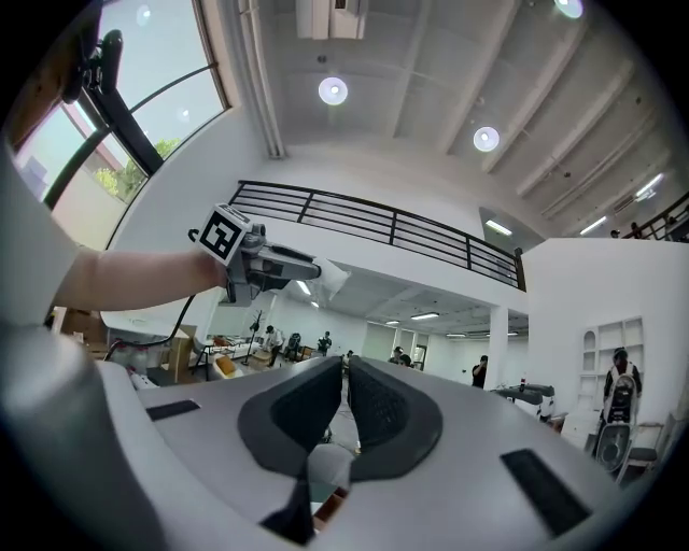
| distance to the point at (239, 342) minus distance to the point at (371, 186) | 1.4 m |
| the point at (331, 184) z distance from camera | 2.9 m |
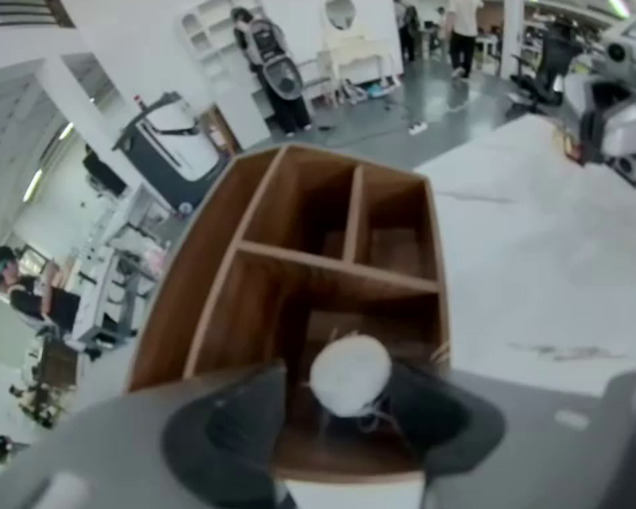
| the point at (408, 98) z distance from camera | 2.1 m |
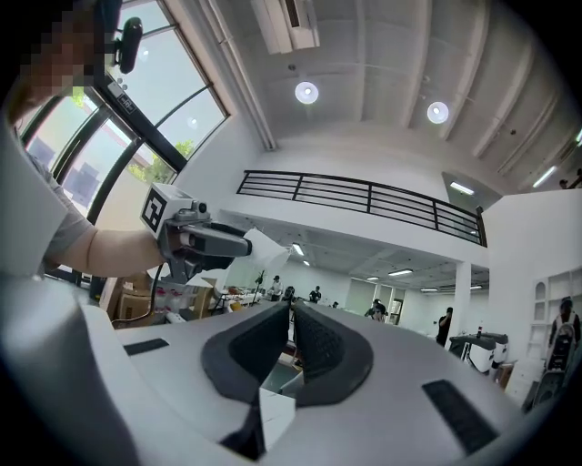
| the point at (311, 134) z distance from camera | 3.4 m |
